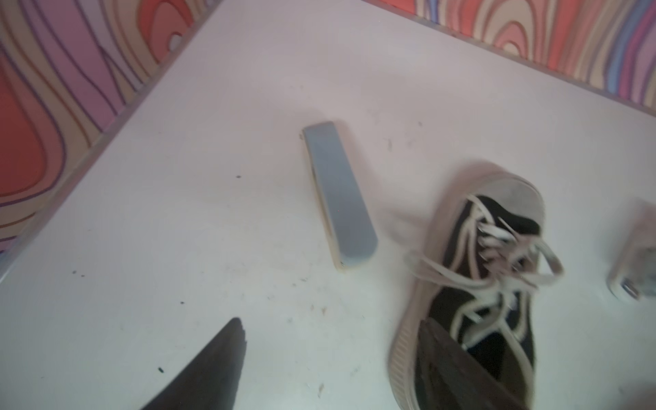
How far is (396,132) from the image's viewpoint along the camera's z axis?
0.297 meters

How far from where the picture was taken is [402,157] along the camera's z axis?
11.30 inches

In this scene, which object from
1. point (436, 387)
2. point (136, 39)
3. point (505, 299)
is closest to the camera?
point (436, 387)

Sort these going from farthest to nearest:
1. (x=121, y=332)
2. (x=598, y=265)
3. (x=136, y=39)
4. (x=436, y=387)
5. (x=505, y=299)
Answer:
(x=136, y=39)
(x=598, y=265)
(x=121, y=332)
(x=505, y=299)
(x=436, y=387)

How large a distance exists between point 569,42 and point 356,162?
35.8 cm

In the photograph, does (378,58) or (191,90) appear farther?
(378,58)

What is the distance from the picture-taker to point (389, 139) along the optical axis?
293 mm

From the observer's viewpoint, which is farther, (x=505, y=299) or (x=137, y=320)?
(x=137, y=320)

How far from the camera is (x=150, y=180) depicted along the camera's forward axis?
0.859ft

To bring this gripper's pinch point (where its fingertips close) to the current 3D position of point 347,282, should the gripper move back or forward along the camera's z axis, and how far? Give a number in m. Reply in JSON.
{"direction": "forward", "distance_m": 0.146}

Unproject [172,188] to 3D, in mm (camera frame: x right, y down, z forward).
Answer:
(-177, -14, 260)

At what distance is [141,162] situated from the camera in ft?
0.877

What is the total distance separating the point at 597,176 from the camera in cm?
29.5

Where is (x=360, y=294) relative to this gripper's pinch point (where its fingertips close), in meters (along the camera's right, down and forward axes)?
(0.034, 0.040, 0.144)

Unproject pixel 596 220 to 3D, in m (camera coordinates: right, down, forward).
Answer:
(0.324, 0.021, 0.277)

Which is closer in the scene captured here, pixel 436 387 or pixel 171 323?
pixel 436 387

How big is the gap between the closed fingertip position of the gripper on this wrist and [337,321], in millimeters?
149

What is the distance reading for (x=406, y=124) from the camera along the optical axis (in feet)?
0.988

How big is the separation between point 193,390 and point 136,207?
0.863ft

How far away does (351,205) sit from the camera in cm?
20.3

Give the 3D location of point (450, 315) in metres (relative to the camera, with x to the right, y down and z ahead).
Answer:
(0.094, 0.081, 0.175)

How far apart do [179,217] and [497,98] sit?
1.429 feet

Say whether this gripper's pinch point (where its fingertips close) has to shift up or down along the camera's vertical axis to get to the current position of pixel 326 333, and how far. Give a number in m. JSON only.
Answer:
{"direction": "down", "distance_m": 0.071}

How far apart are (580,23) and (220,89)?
19.34 inches

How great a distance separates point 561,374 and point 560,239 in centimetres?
13.3

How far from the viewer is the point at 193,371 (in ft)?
0.215

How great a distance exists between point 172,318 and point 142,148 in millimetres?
186
